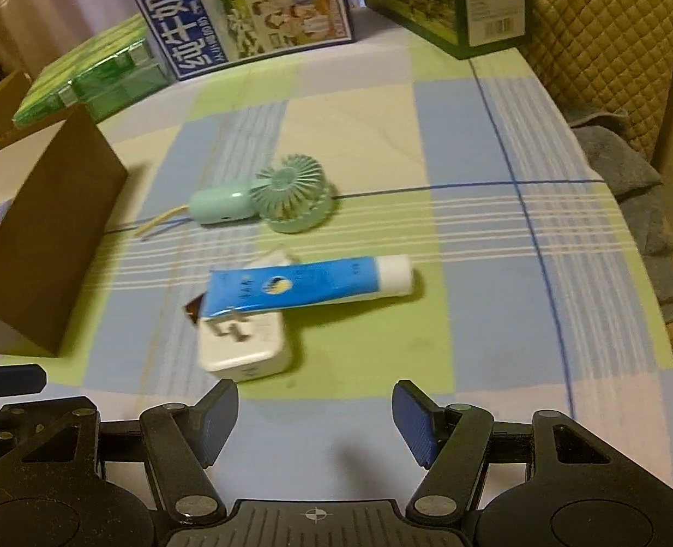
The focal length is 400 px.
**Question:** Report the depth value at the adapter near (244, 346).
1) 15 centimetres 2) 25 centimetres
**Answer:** 2

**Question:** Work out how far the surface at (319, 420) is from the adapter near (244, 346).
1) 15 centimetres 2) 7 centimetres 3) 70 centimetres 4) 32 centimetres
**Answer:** 2

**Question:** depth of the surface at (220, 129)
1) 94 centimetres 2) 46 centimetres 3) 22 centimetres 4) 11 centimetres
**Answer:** 2

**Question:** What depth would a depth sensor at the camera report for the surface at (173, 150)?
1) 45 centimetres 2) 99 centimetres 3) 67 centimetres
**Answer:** 1

